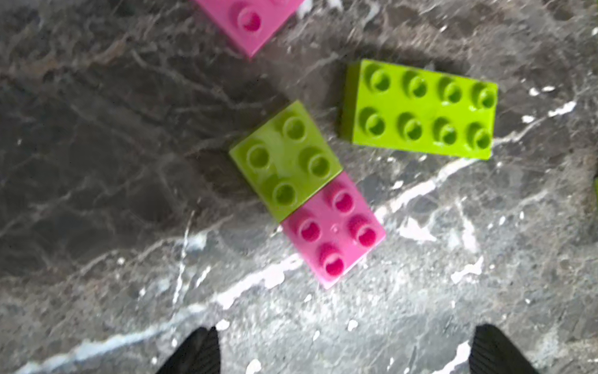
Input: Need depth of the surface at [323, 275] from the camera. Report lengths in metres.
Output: 0.154 metres
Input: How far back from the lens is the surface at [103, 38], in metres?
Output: 0.147 metres
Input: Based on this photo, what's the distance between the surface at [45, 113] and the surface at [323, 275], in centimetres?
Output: 11.6 centimetres
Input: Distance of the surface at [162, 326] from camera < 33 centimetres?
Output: Yes
